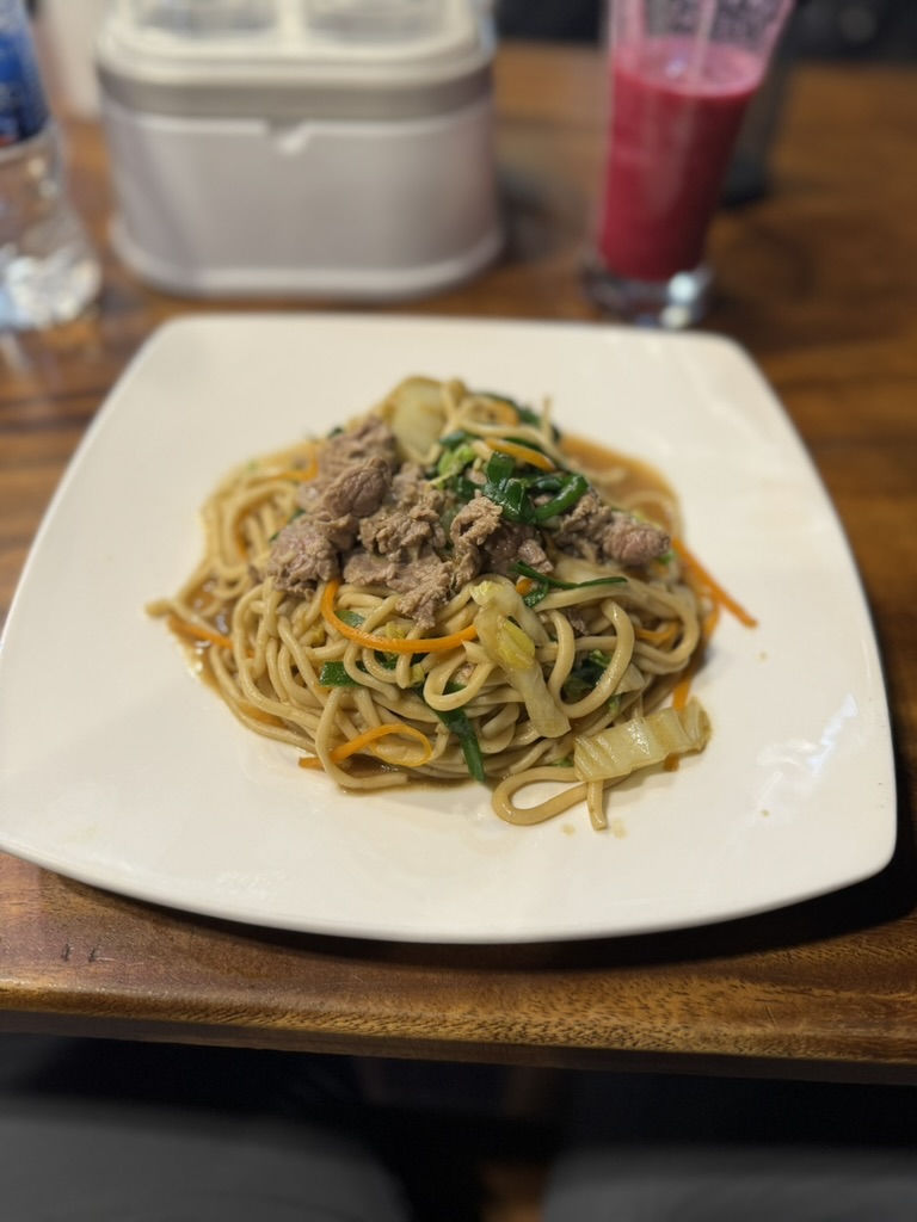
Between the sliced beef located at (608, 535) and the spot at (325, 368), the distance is 15.0 cm.
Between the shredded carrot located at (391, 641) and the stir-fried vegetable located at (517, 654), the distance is 3.9 cm.
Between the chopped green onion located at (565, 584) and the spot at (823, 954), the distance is 13.4 cm.
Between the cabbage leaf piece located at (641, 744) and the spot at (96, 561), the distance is 18.8 cm.
